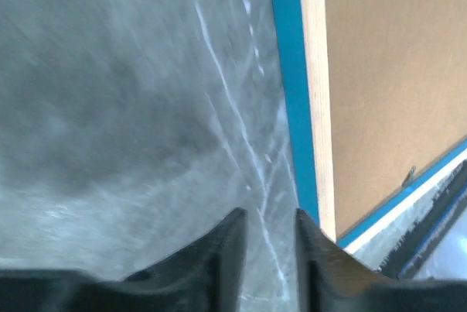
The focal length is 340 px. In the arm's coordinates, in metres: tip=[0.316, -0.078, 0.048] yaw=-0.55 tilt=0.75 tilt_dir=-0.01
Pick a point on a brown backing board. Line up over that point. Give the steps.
Brown backing board: pixel (439, 50)
Where the gripper would land: (220, 174)
Error right in the picture: about 0.185 m
Error up in the picture: about 0.047 m
Picture right, in the arm's axes = (cos(yaw), sin(yaw)) = (cos(-0.55), sin(-0.55)) = (0.853, -0.523)
Picture up, in the arm's axes = (-sin(yaw), cos(yaw)) = (0.523, 0.853)
Move = error right * picture right + error up * picture up = 0.185 * (0.853, -0.523) + 0.047 * (0.523, 0.853) = (0.182, -0.057) m
New position = tip + move = (0.316, -0.078) + (0.182, -0.057) = (0.498, -0.135) m
Length of the move = sqrt(0.182^2 + (-0.057)^2) = 0.191 m
Already lined up (within 0.02 m)? 0.191 >= 0.02, so no
